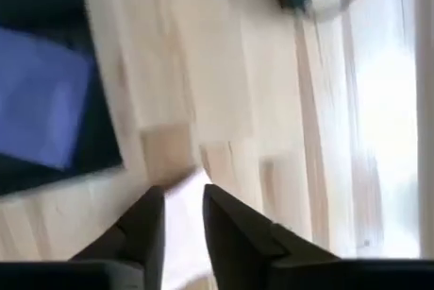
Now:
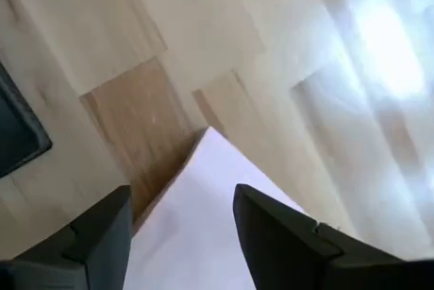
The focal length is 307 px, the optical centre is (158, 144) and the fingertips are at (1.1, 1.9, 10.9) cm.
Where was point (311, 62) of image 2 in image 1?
[279, 149]
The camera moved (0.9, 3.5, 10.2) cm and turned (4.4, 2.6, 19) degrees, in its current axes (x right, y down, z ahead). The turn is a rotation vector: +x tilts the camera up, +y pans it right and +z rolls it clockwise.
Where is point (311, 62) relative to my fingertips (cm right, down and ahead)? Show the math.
In image 1: (279, 149)
Lens distortion: small
With the camera's turn undone = (279, 149) rotated by (-4.4, -2.6, -19) degrees = (262, 135)
Disparity in y = 135 - 62 = 73 px
Pixels from centre = 135 - 144 = -9 px
Depth = (focal length × move down - pixels from centre × move ahead) / disparity = (307 × 3.5 - (-9) × 10.2) / 73 = (1074.5 - (-91.8)) / 73 = 1166.3 / 73 = 16.0 cm
Right of the camera = (x - centre x) × depth / focal length = (311 - 158) × 16.0 / 307 = 8.0 cm
Down from the camera = (y - centre y) × depth / focal length = (62 - 144) × 16.0 / 307 = -4.3 cm
From the fingertips = (right, down, depth) - fingertips = (8.0, -4.3, 16.0) - (1.1, 1.9, 10.9) = (6.9, -6.2, 5.1) cm
Between the fingers? no
